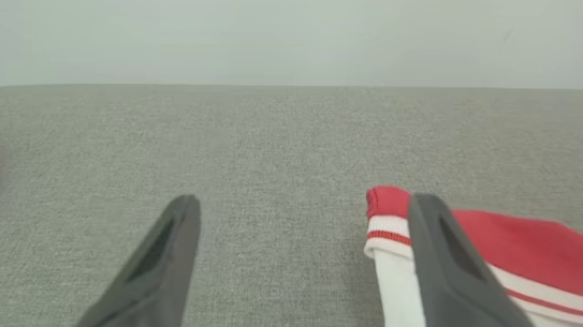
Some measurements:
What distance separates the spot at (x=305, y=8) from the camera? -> 57.6 centimeters.
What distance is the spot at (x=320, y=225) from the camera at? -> 26.4 centimeters.
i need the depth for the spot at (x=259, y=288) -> 22.8 centimeters.
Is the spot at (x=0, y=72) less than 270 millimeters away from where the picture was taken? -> No.
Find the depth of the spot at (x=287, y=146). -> 33.4 centimeters.
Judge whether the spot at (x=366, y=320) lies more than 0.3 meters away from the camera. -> No.
